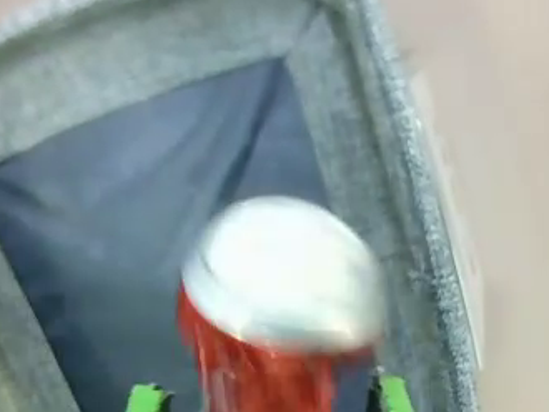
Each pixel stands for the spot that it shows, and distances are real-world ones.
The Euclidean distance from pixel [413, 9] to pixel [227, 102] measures 9.8 cm.
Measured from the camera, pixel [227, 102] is 26.9 cm away.
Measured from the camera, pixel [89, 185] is 27.6 cm away.
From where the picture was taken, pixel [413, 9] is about 27.1 cm away.
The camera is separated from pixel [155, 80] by 26.5 cm.
